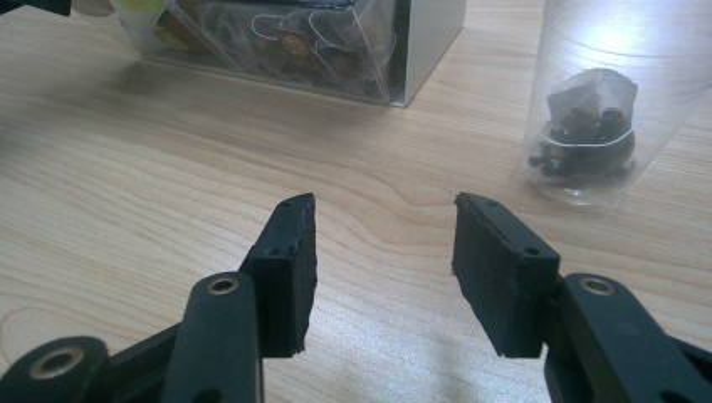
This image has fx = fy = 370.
(1) Let me check the distance from point (449, 245) to the tea bag at (588, 126). [inches]
If it isn't there, say "unknown".
Solution: 2.8
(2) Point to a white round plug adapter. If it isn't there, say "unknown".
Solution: unknown
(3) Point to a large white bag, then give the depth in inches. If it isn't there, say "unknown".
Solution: unknown
